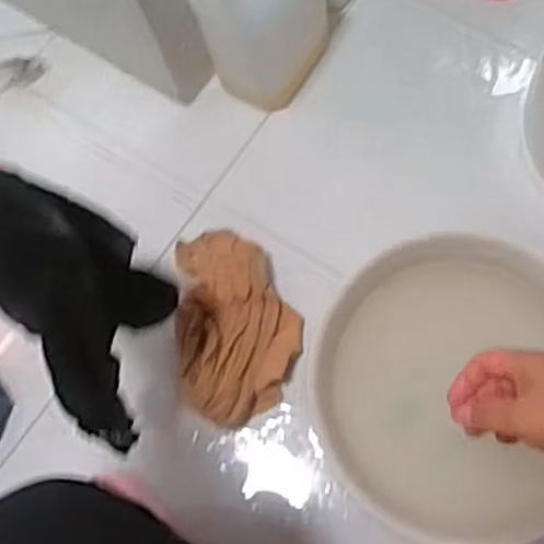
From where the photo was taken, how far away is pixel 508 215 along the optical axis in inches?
34.22

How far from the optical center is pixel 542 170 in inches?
33.26

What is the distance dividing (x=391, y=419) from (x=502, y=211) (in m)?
0.314

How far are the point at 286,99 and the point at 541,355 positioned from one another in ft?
1.877

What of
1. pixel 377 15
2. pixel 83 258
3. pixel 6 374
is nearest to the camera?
pixel 83 258

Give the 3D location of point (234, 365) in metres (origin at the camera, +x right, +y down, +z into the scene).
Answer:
(-0.036, 0.096, 0.780)

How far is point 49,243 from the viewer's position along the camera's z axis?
0.555 metres

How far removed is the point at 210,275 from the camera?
0.812 metres

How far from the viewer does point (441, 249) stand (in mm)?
740

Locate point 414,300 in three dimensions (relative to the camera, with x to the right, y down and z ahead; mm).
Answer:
(156, 30, 752)

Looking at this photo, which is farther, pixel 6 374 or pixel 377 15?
pixel 377 15

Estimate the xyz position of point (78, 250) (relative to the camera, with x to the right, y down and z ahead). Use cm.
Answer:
(-14.6, -2.0, 56.8)

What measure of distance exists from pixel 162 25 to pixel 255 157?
20.2cm

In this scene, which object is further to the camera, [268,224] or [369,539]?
[268,224]

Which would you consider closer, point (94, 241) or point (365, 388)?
point (94, 241)

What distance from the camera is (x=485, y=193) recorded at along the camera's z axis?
0.880 m

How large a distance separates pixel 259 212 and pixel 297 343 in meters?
0.186

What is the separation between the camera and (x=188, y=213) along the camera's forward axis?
2.892ft

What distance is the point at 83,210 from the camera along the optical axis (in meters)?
0.564

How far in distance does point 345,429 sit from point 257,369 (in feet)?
0.382

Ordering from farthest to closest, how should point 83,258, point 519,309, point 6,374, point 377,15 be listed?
1. point 377,15
2. point 6,374
3. point 519,309
4. point 83,258

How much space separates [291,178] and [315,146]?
55 mm

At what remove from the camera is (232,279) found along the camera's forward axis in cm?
80.2
